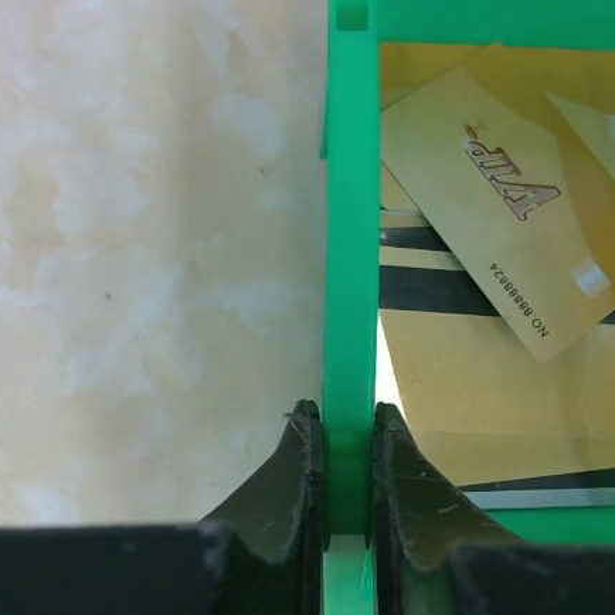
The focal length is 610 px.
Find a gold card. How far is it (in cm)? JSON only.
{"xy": [557, 247], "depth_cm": 17.6}
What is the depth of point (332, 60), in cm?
12.7
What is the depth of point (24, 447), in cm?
18.2
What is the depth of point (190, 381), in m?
0.192
